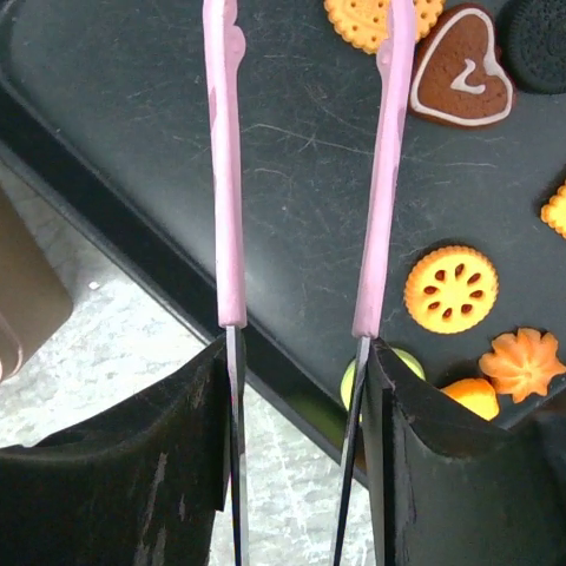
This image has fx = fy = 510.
Moving the black tray at (68, 77) horizontally to reach the black round at (561, 32): right or left?
right
The black tray at (68, 77) stays put; if you carried the round orange cookie at (451, 289) there, would you move it right or left across the image?
left
Is the round orange cookie at (451, 289) too big across to fit between gripper fingers set to 20 mm? Yes or no?
yes
Answer up or down. In the frame, which way is the black round at (561, 32) from the round orange cookie at (451, 289)?
up
